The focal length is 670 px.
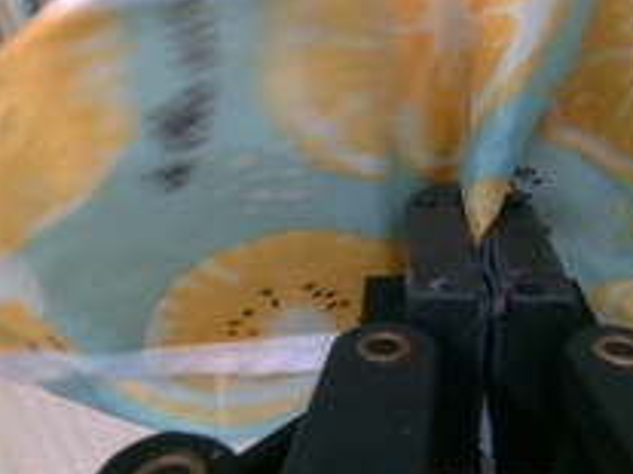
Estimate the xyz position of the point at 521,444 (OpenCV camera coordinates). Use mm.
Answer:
(24, 24, 77)

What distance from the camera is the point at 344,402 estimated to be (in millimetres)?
63

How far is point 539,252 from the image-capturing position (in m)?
0.08

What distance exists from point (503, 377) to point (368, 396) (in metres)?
0.02

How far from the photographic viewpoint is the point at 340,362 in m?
0.07

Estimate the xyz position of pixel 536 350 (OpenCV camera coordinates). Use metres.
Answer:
(0.025, 0.013, 0.073)

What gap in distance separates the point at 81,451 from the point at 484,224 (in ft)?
0.35

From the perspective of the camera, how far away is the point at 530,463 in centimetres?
7.7

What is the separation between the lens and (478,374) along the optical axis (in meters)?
0.08

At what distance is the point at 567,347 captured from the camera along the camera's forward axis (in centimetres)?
6.8

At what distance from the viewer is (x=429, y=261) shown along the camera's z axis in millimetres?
83

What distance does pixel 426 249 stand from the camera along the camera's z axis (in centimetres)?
8.6

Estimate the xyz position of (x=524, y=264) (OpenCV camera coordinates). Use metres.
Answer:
(0.025, 0.003, 0.079)

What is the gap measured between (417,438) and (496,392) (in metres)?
0.02

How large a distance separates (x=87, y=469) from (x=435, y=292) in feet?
0.36

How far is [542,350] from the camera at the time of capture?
2.88 inches
